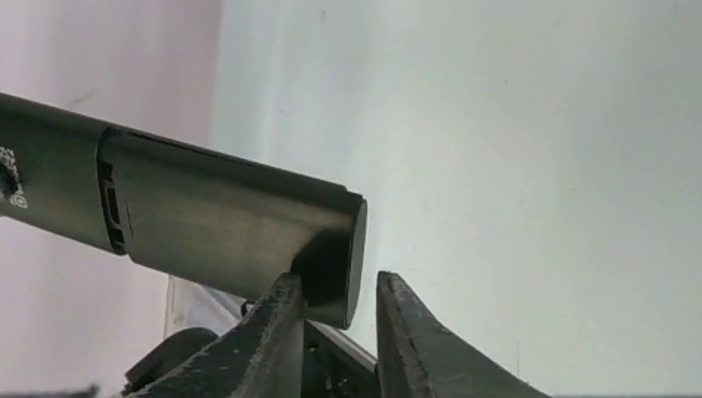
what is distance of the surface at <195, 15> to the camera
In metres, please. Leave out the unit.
0.697
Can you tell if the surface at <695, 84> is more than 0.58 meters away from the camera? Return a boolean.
false
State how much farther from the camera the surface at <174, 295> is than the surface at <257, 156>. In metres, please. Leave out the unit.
0.159
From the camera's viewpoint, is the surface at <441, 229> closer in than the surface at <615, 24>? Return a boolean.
false
